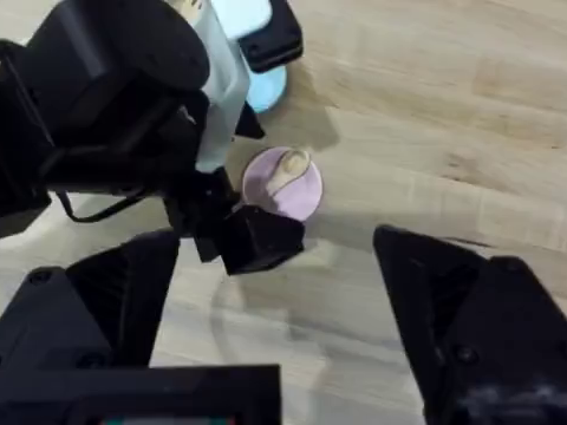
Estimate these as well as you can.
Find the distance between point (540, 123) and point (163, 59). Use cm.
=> I get 40.7 cm.
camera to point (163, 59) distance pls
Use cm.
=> The camera is 18.5 cm from point (163, 59).
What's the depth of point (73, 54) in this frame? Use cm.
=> Approximately 16.3 cm.
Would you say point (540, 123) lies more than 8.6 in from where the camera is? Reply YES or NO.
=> YES
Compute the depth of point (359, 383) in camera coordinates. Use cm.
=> 43.3 cm from the camera.
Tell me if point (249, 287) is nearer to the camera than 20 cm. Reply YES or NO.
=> NO
